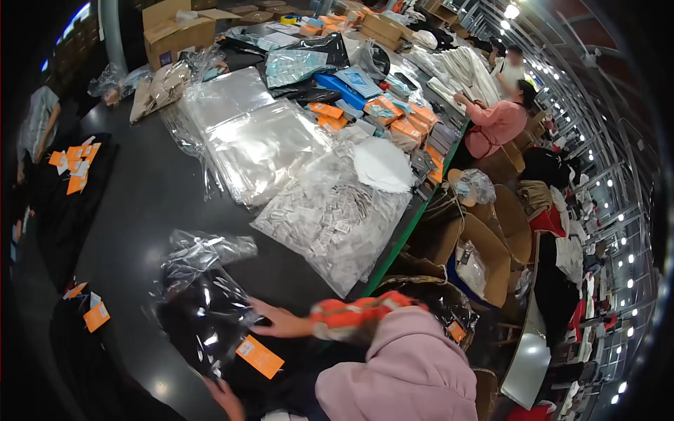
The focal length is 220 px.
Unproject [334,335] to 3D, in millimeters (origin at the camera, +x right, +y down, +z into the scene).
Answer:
(-5, 249, 420)

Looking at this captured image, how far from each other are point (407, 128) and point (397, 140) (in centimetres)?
11.6

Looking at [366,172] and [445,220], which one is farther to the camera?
[445,220]

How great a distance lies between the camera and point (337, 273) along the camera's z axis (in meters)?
0.589

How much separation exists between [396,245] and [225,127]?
0.738 metres

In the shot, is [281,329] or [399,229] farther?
[399,229]

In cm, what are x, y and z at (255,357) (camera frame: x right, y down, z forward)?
(-20.1, 33.7, 42.8)

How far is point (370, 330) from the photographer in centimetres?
37.0

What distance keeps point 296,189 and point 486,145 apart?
1.537 meters

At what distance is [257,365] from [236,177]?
0.538m

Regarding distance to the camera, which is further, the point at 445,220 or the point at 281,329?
the point at 445,220

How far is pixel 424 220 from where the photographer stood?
53.74 inches

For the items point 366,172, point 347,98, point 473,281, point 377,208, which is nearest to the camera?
point 377,208

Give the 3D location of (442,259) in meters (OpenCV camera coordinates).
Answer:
(0.575, 0.217, 1.069)

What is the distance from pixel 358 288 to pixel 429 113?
876 mm

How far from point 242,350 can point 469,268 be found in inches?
47.74

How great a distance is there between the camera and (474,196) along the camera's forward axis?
1.233m

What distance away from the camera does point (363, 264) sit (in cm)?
62.6

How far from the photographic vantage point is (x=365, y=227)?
1.995 ft

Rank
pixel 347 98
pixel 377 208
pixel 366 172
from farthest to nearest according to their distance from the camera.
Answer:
pixel 347 98 → pixel 366 172 → pixel 377 208

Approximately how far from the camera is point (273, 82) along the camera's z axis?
780mm

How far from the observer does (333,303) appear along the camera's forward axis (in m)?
0.454

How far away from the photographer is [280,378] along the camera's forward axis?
543mm
